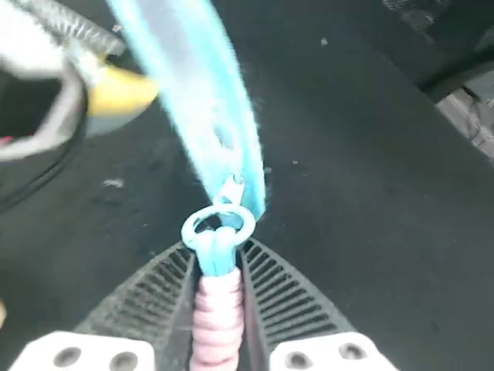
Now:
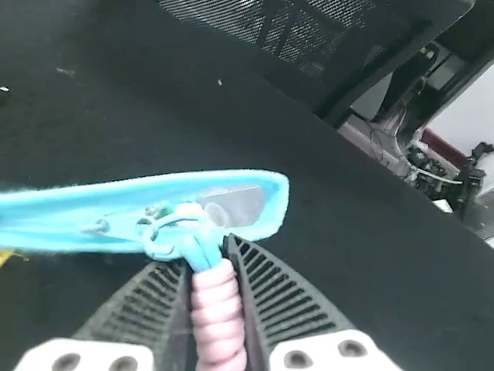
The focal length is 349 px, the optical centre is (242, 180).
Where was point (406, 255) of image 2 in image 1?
[489, 267]
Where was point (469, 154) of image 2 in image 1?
out of view
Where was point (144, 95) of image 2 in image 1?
[247, 53]
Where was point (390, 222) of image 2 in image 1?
[480, 230]
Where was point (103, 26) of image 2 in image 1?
out of view
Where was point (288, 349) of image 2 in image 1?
on the gripper
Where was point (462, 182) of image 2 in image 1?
out of view
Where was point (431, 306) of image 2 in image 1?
out of view
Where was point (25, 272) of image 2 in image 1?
[126, 213]
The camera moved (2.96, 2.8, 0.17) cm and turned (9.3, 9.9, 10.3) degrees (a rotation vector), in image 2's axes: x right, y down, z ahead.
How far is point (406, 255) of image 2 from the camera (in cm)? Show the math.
Match in image 1: (489, 267)
Lens distortion: small
Corrected for the turn = (489, 267) rotated by (-9.3, -9.9, -10.3) degrees = (431, 279)
Disparity in x = 431 - 406 = 25 px
Pixels from centre = 431 - 242 = 189 px
Depth = (focal length × move right - pixels from centre × move ahead) / disparity = (349 × 2.96 - 189 × 0.17) / 25 = (1033.04 - 32.13) / 25 = 1000.91 / 25 = 40.0 cm
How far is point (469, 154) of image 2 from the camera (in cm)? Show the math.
Match in image 1: out of view, so can't triangulate
Depth ≈ 154.5 cm
